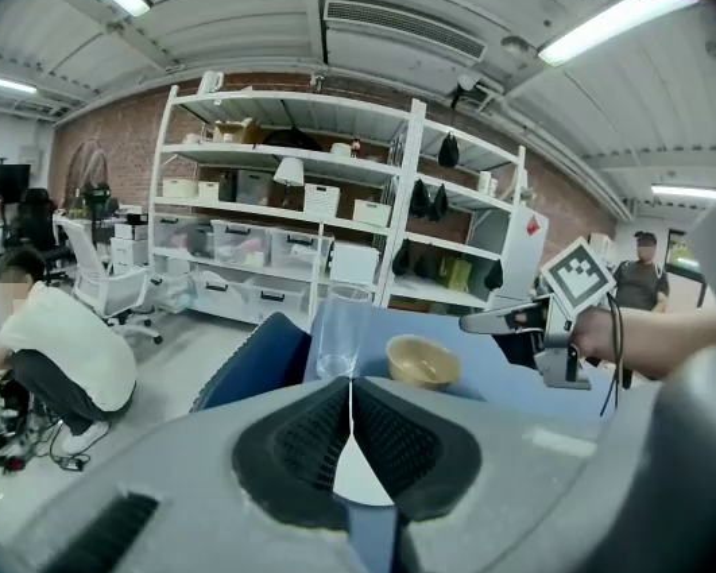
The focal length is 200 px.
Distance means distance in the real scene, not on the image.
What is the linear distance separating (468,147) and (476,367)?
1760 millimetres

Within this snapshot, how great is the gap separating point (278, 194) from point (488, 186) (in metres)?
1.73

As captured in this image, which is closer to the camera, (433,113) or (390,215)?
(390,215)

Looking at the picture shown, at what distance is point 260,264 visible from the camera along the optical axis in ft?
4.38

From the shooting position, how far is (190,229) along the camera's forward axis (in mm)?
1232

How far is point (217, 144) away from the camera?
1.08 m

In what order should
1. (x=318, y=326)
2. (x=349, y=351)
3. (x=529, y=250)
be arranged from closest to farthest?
(x=349, y=351) < (x=318, y=326) < (x=529, y=250)

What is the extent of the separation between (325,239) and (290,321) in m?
0.98

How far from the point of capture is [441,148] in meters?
1.24

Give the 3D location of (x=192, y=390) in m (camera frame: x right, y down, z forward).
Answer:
(-0.944, 0.610, 0.896)

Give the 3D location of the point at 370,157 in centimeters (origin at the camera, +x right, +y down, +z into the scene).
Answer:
(12.8, -127.3, 178.7)

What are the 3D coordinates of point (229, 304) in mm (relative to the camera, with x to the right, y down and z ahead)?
(-974, 140, 1387)

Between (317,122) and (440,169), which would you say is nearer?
(317,122)

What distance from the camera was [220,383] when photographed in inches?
7.20

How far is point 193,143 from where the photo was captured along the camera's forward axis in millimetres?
1115

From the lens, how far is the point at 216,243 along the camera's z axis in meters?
1.22

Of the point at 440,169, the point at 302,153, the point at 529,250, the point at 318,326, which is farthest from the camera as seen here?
the point at 440,169

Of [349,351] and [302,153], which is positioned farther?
[302,153]

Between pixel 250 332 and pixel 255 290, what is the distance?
459mm

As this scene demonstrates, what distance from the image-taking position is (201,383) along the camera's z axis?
964mm

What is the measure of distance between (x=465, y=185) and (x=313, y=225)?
5.574 ft

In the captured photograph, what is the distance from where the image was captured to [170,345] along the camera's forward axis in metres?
1.12

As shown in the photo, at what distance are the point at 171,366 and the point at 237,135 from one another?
165.4cm
